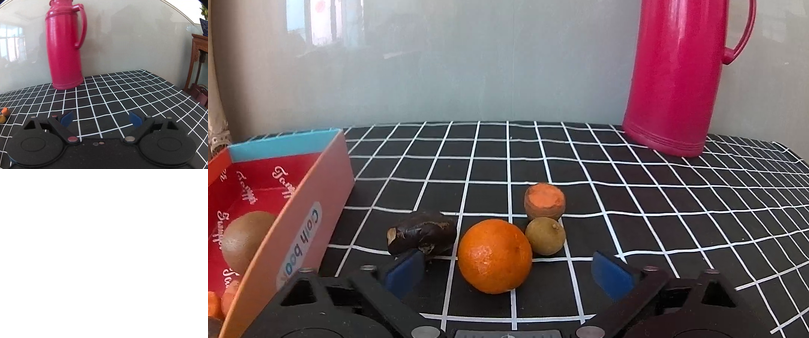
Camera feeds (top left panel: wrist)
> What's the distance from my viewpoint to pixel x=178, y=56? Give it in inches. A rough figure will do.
approx. 23 inches
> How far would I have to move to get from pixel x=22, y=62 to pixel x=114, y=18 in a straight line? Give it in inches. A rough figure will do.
approx. 20 inches
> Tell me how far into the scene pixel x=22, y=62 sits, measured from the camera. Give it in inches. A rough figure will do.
approx. 14 inches
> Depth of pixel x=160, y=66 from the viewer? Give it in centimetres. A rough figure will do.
approx. 57 centimetres
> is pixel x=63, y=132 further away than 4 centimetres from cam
yes
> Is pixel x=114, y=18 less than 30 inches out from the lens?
yes
